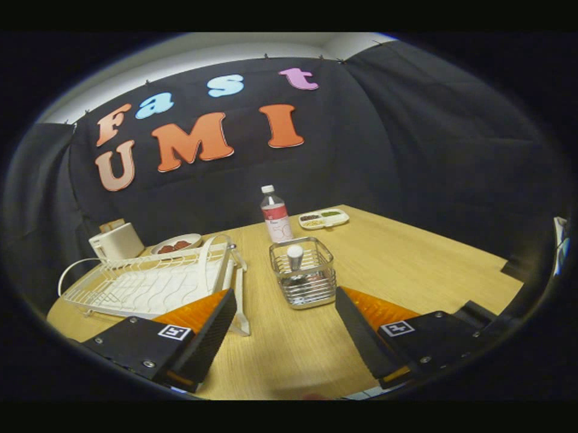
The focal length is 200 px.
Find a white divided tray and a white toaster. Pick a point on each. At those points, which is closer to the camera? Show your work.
White divided tray: pixel (324, 218), depth ≈ 57.6 cm
White toaster: pixel (115, 242), depth ≈ 51.9 cm
Comparison: 51.9 < 57.6
Answer: white toaster
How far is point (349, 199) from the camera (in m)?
0.822
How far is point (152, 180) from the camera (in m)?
0.717
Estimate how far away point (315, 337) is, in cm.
19.3
